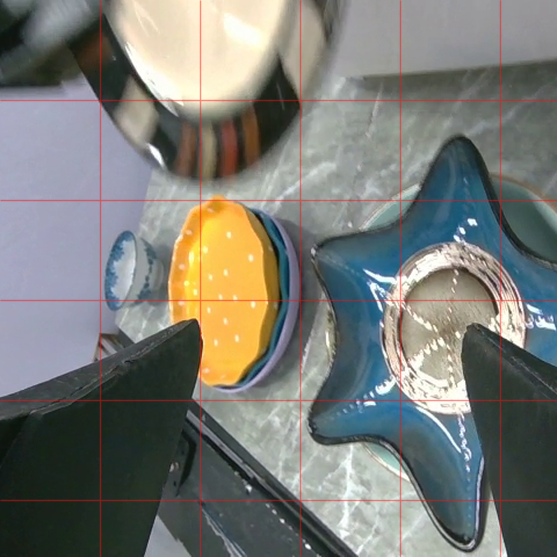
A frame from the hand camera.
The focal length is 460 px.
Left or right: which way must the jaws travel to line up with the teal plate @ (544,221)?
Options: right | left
right
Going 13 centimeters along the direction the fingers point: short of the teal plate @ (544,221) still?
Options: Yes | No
No
